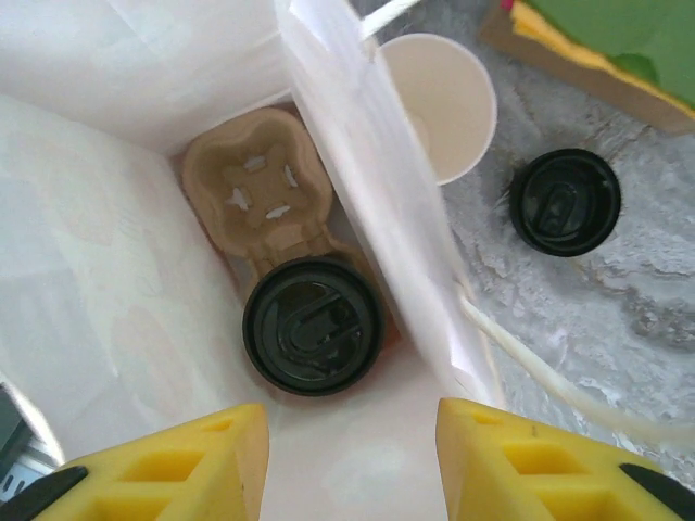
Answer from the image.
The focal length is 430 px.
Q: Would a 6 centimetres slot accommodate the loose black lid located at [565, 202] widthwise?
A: no
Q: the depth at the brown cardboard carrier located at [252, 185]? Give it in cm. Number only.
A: 36.5
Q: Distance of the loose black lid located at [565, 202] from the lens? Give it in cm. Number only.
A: 36.7
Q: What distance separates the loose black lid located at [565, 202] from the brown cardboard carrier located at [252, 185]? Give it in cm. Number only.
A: 27.2
